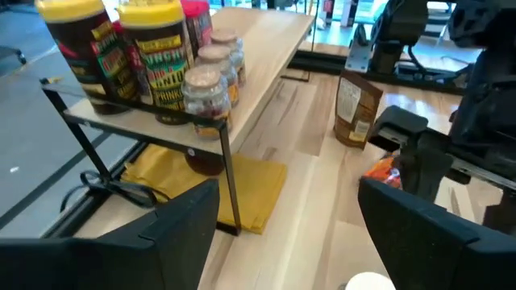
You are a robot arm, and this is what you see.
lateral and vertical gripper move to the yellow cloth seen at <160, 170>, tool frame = 16.4 centimeters to the left / 11.3 centimeters down
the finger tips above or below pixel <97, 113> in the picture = below
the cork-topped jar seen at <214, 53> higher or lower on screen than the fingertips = higher
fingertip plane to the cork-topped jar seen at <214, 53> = 17.2 centimeters
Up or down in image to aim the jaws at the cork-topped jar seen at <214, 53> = up
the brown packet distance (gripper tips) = 32.0 centimeters
